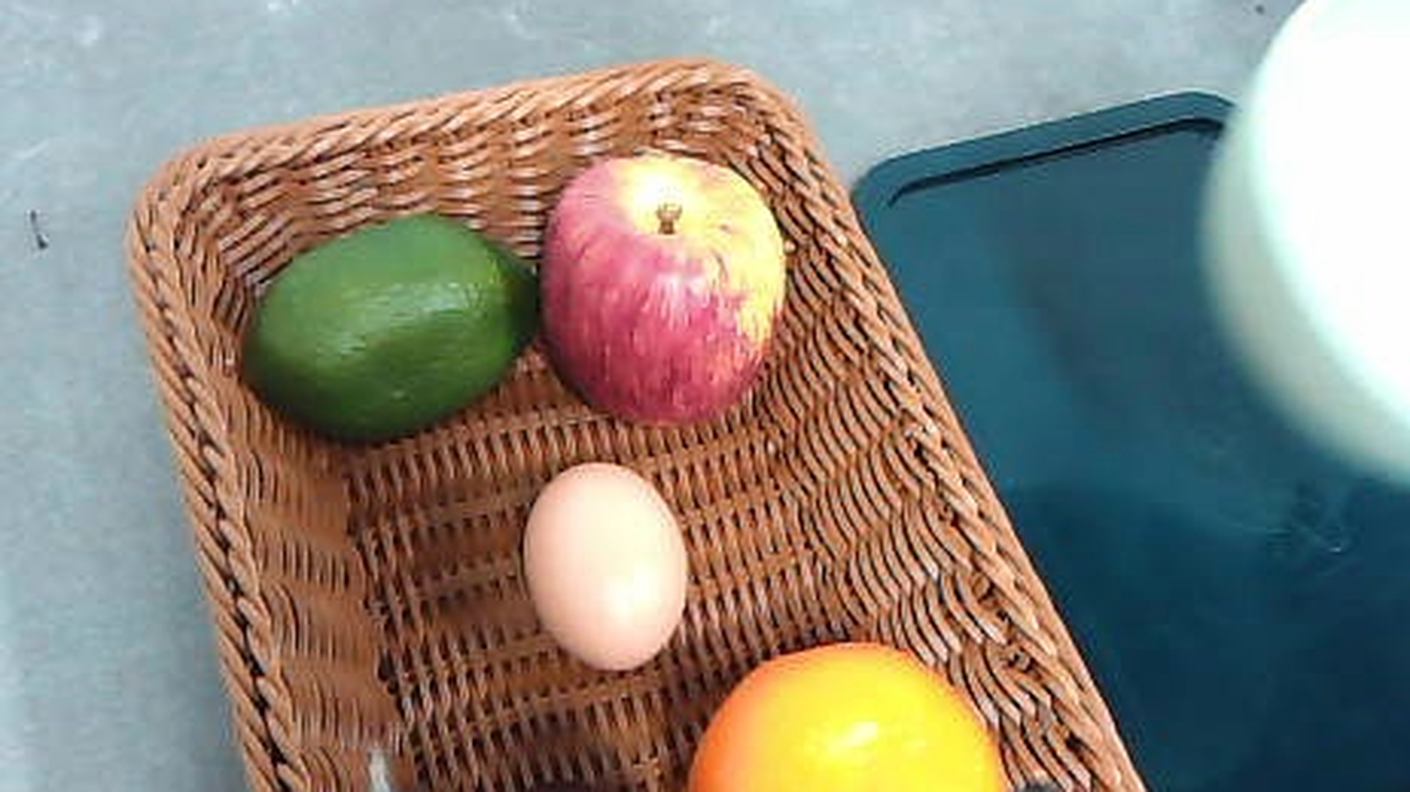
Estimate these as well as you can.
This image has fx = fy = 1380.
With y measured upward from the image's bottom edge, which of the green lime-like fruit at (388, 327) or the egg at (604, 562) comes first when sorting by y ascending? the egg
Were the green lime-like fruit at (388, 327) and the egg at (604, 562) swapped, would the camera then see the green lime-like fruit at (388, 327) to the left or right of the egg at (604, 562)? right
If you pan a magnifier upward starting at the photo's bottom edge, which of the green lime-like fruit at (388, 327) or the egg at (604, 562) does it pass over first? the egg
